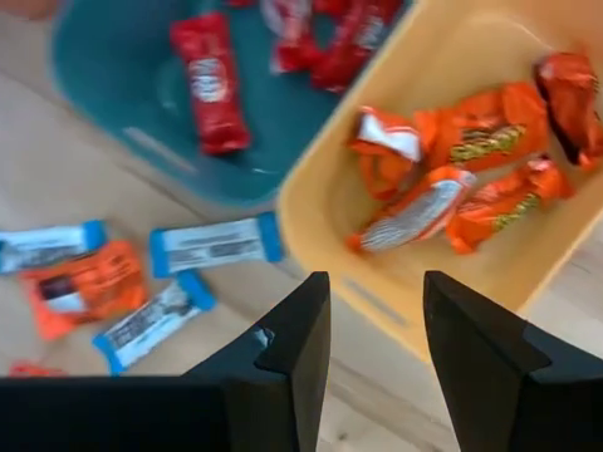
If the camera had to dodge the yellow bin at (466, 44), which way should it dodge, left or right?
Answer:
left
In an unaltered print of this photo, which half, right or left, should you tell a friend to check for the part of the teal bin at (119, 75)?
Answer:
left
